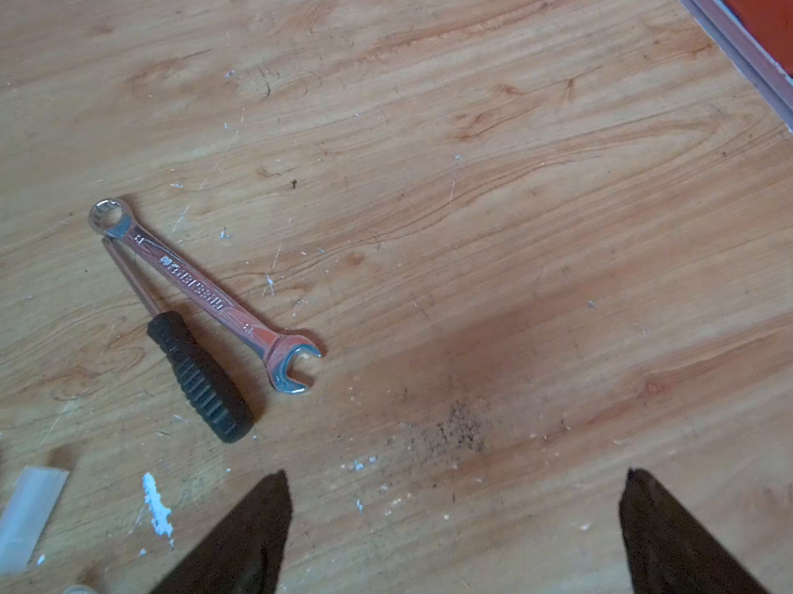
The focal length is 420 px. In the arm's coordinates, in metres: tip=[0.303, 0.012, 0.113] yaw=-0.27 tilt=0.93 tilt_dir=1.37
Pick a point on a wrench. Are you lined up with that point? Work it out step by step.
Wrench: at (208, 292)
Spot straight below the gripper: (474, 485)
Error right in the image ~ -0.138 m
Error up in the image ~ 0.086 m
Image right, in the arm's axes = (cos(yaw), sin(yaw)) = (cos(-0.27), sin(-0.27)) = (0.964, -0.267)
Image up, in the arm's axes = (-sin(yaw), cos(yaw)) = (0.267, 0.964)
Move = error right * image right + error up * image up = -0.138 * (0.964, -0.267) + 0.086 * (0.267, 0.964) = (-0.110, 0.120) m
New position = tip + move = (0.303, 0.012) + (-0.110, 0.120) = (0.193, 0.132) m
Length of the move = sqrt((-0.110)**2 + 0.120**2) = 0.163 m
Lined up (within 0.02 m)? 0.163 >= 0.02, so no
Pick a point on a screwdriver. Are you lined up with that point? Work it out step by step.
Screwdriver: at (199, 373)
Spot straight below the gripper: (474, 485)
Error right in the image ~ -0.122 m
Error up in the image ~ 0.043 m
Image right, in the arm's axes = (cos(yaw), sin(yaw)) = (cos(-0.27), sin(-0.27)) = (0.964, -0.267)
Image up, in the arm's axes = (-sin(yaw), cos(yaw)) = (0.267, 0.964)
Move = error right * image right + error up * image up = -0.122 * (0.964, -0.267) + 0.043 * (0.267, 0.964) = (-0.106, 0.074) m
New position = tip + move = (0.303, 0.012) + (-0.106, 0.074) = (0.197, 0.086) m
Length of the move = sqrt((-0.106)**2 + 0.074**2) = 0.129 m
Lined up (within 0.02 m)? 0.129 >= 0.02, so no
